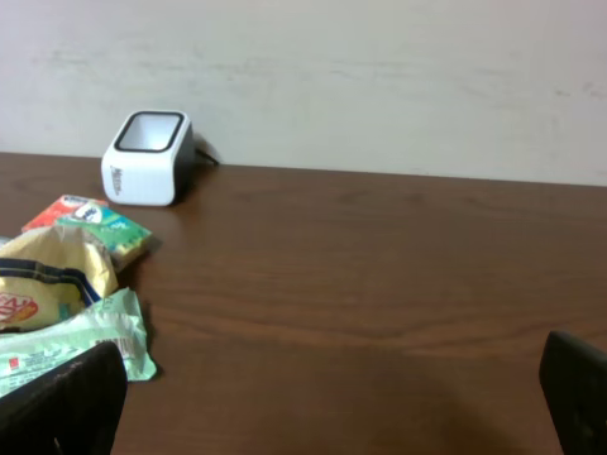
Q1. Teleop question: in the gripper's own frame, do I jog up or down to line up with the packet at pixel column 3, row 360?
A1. down

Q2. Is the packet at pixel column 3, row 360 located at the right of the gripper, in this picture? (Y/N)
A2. N

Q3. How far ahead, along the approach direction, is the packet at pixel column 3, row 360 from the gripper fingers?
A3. about 125 millimeters

